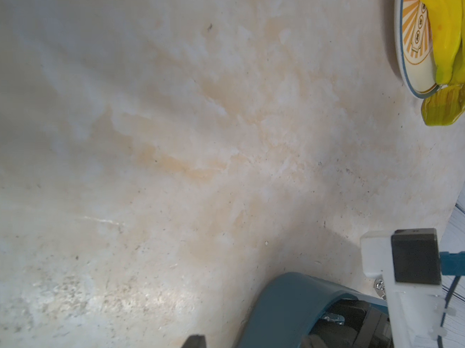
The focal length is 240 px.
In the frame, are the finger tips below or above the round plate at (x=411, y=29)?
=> Below
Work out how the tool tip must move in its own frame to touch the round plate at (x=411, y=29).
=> 186 mm to the right, 132 mm up, 256 mm forward
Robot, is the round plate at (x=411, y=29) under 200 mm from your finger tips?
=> No
